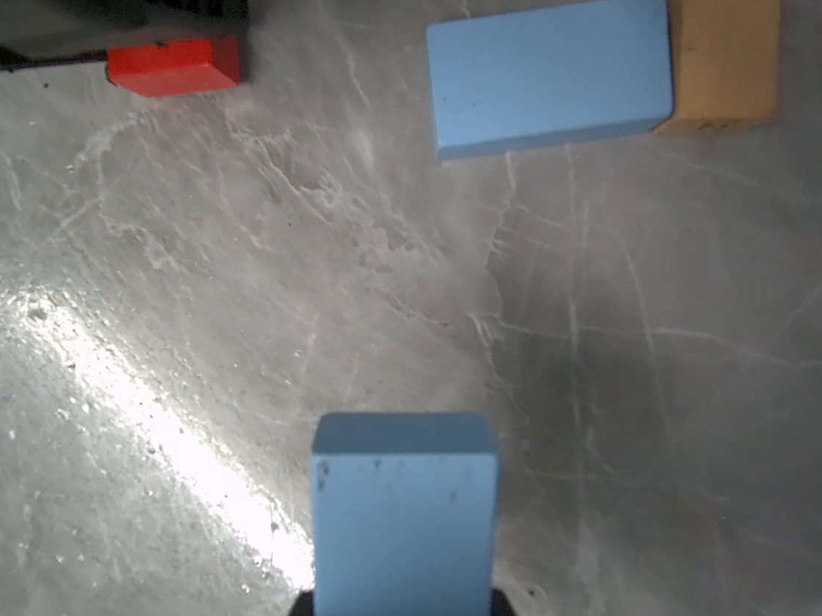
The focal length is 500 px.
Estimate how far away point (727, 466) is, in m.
0.15
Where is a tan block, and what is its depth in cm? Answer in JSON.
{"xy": [719, 20], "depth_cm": 12.4}
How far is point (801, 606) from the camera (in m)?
0.15
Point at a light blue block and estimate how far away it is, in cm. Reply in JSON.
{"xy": [405, 518], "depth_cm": 7.6}
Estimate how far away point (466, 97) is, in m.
0.13
